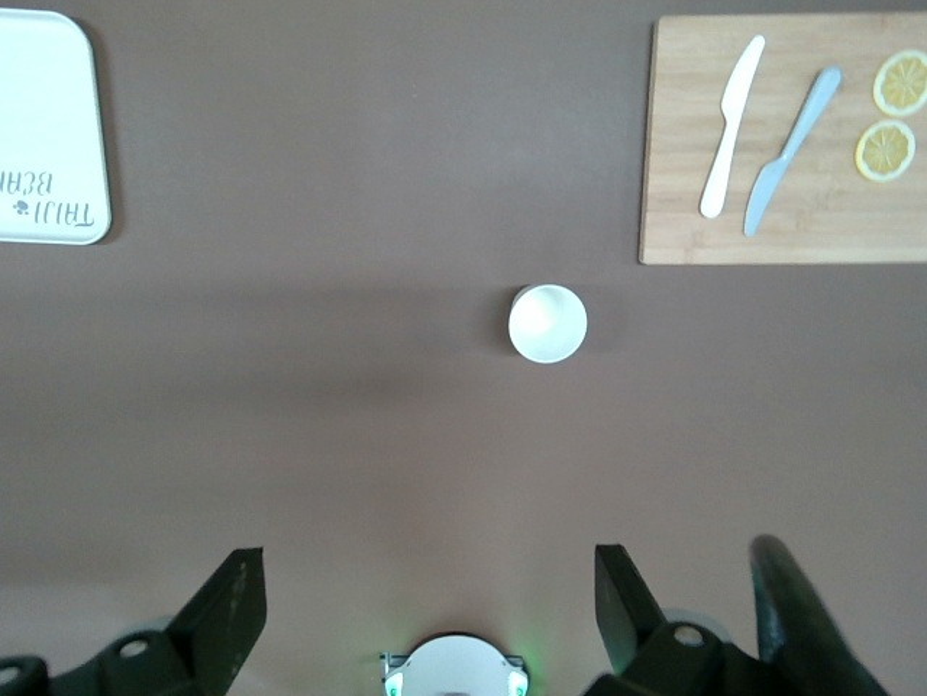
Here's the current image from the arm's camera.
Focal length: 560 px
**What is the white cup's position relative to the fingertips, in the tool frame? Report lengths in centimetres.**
right by 9.8 cm / up by 4.3 cm / forward by 42.1 cm

